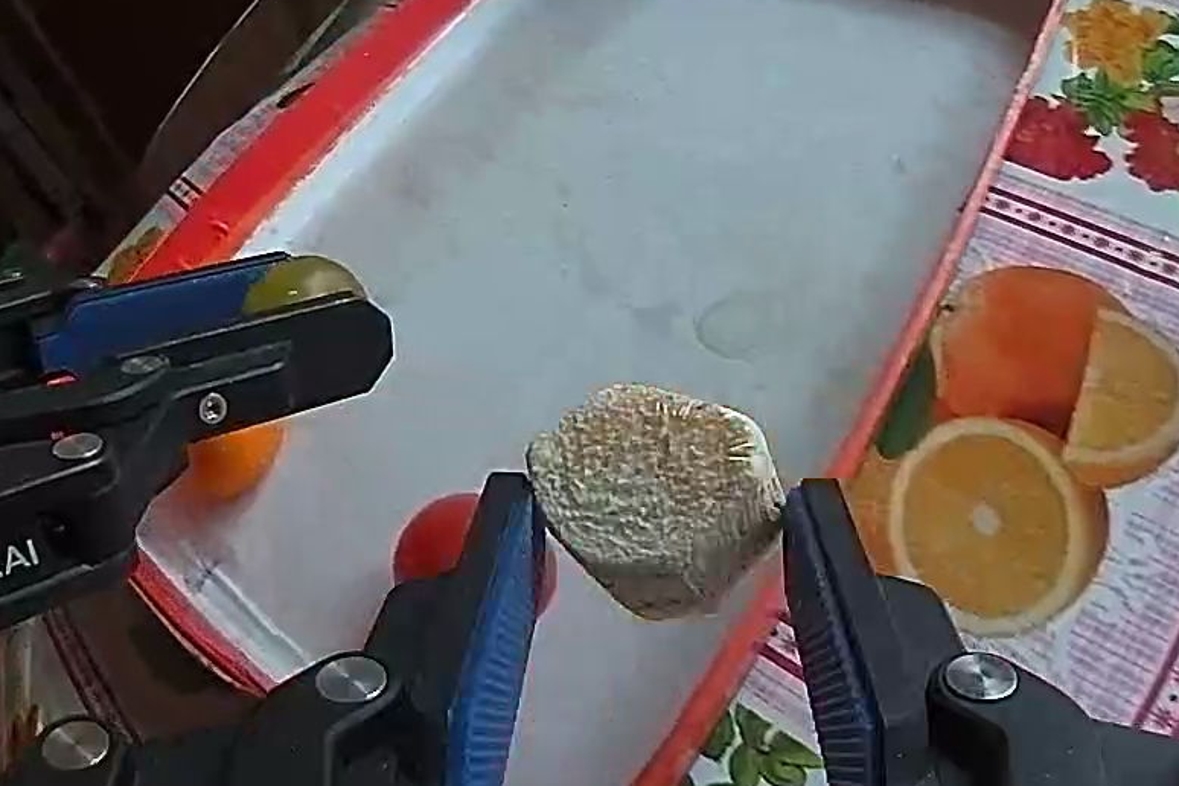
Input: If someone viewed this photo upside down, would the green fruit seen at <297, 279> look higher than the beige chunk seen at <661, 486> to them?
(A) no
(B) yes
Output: (A)
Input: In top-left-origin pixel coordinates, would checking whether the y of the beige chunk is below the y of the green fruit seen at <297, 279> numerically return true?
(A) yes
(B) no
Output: (B)
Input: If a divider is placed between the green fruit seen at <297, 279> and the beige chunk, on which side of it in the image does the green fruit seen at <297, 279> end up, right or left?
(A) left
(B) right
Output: (A)
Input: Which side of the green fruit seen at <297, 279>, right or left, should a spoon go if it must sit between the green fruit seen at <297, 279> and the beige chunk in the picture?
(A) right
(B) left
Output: (A)
